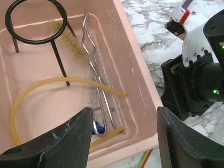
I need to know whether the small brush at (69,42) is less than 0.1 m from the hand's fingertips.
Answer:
No.
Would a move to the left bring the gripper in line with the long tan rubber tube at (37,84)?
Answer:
Yes.
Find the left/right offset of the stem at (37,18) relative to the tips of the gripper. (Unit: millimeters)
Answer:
168 mm left.
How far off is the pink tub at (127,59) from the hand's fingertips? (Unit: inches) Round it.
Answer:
About 7 in.
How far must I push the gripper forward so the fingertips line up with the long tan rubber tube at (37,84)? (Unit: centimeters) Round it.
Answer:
About 14 cm.
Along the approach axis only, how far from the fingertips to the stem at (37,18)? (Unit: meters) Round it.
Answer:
About 0.25 m.
